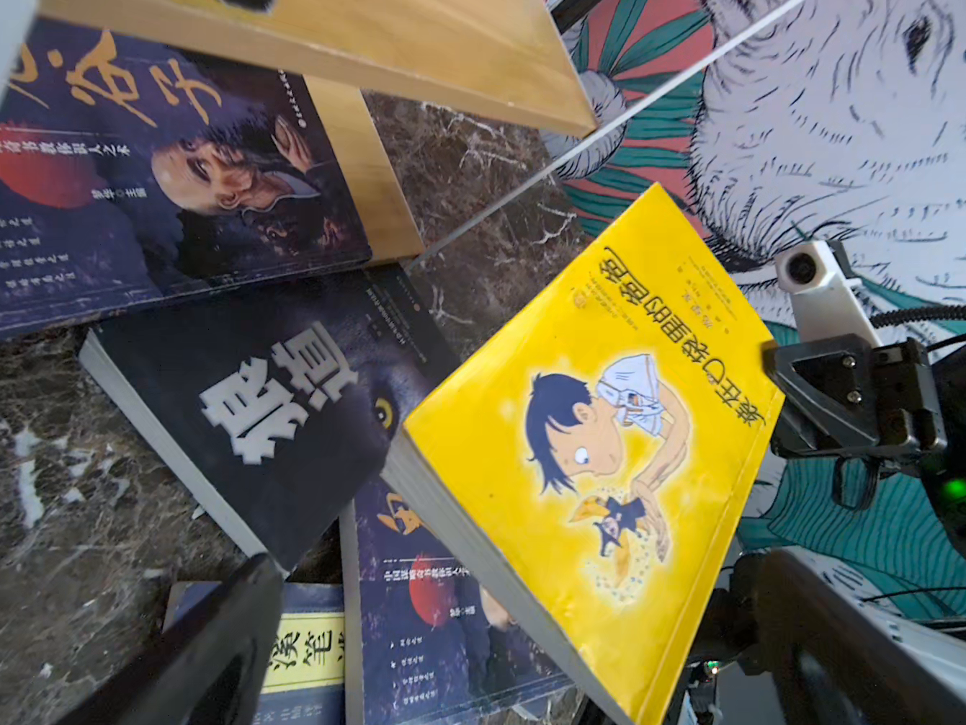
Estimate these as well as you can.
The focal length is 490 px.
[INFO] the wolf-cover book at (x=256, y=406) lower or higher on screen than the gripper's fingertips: higher
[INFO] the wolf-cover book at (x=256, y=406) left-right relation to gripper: left
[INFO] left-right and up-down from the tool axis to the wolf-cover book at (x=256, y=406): left: 5.6 inches, down: 3.4 inches
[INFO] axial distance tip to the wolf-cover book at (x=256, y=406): 6.3 inches
